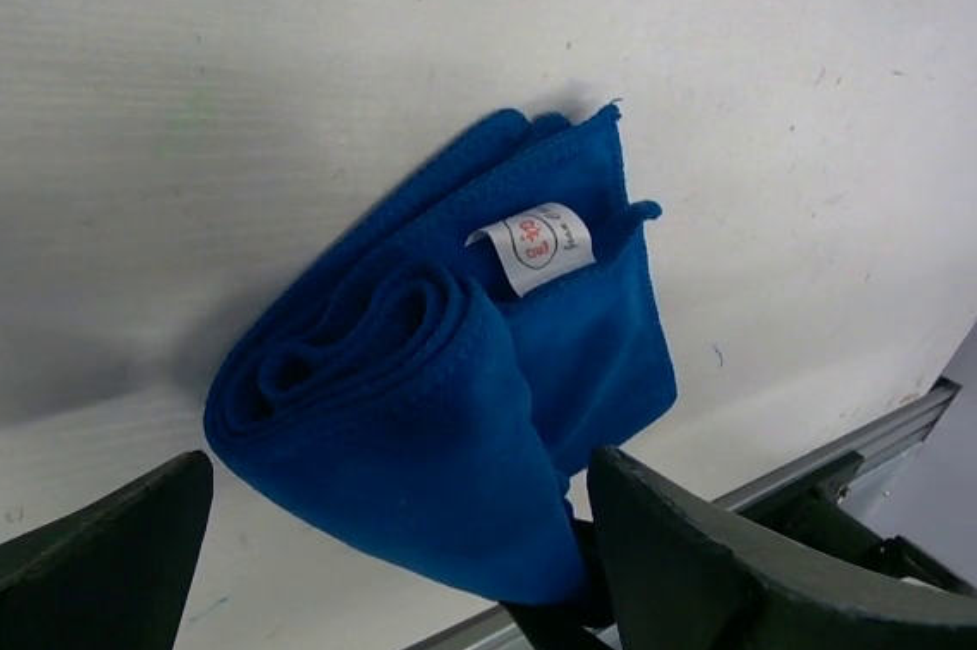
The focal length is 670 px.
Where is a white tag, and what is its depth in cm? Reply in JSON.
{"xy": [542, 243], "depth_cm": 17.8}
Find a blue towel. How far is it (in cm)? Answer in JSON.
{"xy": [417, 408], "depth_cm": 15.1}
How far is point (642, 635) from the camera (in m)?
0.115
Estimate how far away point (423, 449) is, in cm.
15.9
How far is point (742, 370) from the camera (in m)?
0.358
